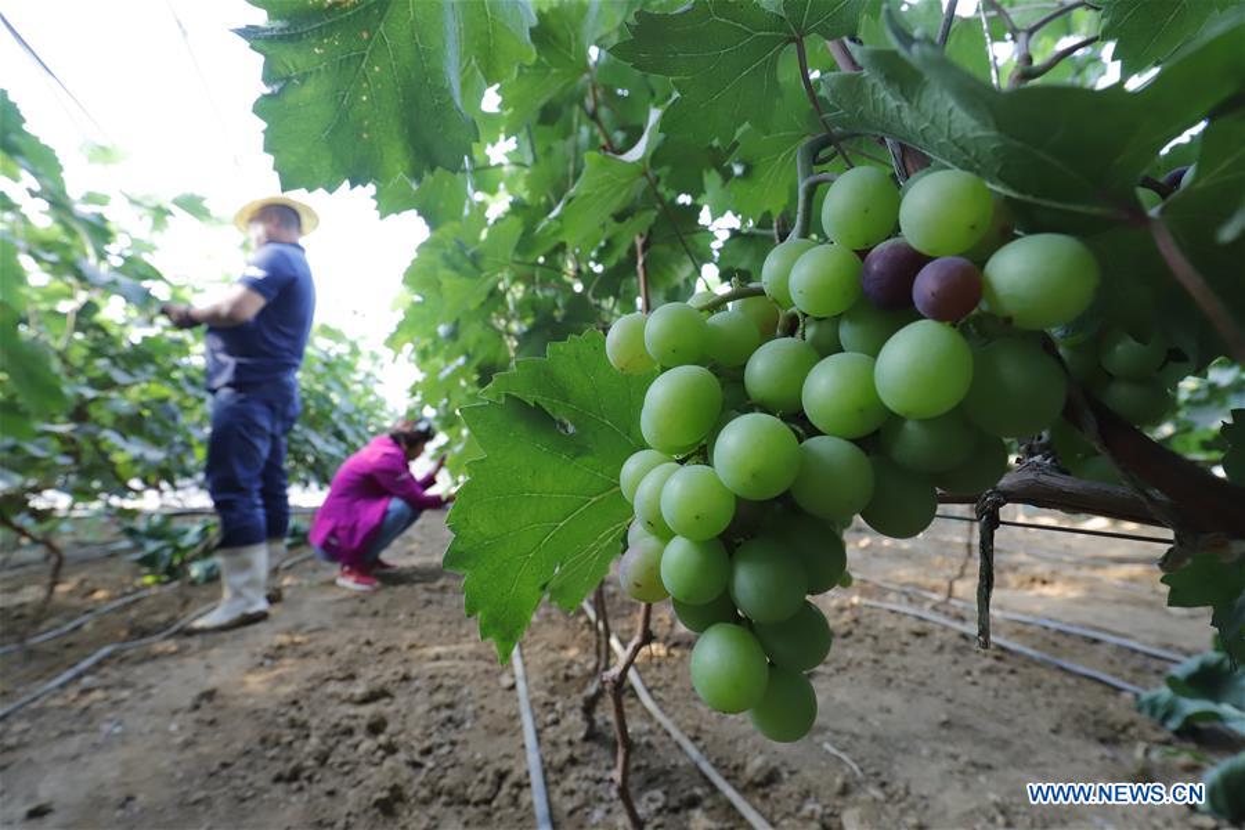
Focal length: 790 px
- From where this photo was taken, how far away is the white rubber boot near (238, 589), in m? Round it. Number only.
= 3.01
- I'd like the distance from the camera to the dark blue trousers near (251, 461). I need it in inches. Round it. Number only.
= 122
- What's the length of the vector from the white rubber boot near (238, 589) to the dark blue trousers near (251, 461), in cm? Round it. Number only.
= 49
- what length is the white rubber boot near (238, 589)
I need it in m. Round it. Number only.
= 0.37
